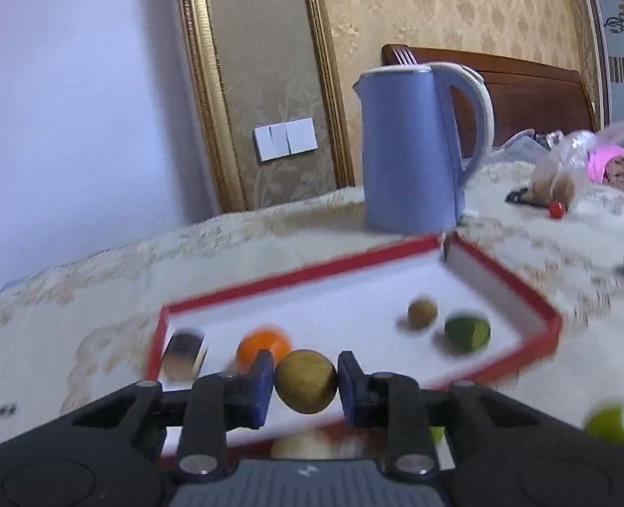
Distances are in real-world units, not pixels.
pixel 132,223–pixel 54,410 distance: 72 centimeters
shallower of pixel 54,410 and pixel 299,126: Pixel 54,410
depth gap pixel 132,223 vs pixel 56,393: 62 centimeters
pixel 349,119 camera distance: 107 centimeters
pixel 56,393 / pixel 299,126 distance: 86 centimeters
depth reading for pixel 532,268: 36 centimeters
